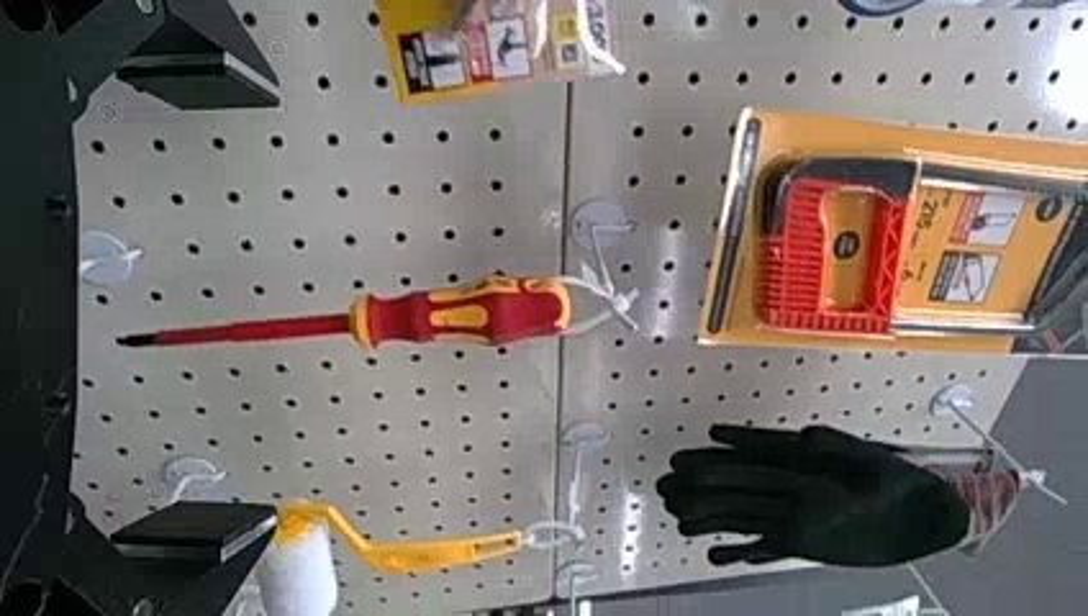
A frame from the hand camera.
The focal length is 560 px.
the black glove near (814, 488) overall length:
0.19 metres
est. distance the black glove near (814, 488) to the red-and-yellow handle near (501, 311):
0.26 metres
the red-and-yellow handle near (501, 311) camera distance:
0.25 metres
